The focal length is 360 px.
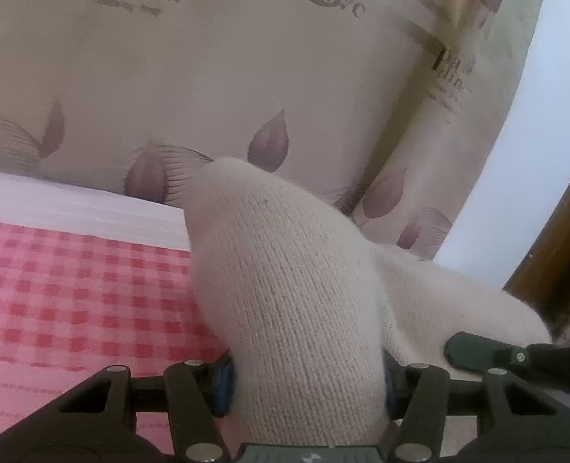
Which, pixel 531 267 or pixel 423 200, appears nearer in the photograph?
pixel 423 200

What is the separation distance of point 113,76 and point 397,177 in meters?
0.389

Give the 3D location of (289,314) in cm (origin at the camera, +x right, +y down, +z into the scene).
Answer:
(0.1, 2.6, 10.9)

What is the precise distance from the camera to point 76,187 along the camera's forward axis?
37.7 centimetres

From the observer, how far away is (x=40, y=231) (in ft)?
0.948

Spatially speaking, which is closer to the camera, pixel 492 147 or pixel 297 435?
pixel 297 435

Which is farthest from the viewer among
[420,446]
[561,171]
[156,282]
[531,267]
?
[531,267]

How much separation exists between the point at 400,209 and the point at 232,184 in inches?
17.07

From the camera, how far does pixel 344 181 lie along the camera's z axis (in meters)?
0.521

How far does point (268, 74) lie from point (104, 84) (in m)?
0.192

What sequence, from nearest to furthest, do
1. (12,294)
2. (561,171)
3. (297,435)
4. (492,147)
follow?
1. (297,435)
2. (12,294)
3. (492,147)
4. (561,171)

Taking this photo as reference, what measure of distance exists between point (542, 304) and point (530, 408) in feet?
4.344

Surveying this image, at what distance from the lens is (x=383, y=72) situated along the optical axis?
443 millimetres

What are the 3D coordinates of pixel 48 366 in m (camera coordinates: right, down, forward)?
(-0.158, 0.083, 0.185)

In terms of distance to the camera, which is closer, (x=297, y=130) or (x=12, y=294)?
(x=12, y=294)

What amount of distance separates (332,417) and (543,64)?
75.5cm

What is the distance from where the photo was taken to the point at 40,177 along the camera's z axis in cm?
35.2

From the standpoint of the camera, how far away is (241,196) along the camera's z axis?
14.9 cm

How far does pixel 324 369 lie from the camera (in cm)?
9.9

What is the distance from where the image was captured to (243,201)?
0.146 metres

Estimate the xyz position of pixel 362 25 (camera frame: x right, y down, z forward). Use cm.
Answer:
(9.2, -26.7, 39.8)

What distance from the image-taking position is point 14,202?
303 millimetres

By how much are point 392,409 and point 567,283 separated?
4.449ft
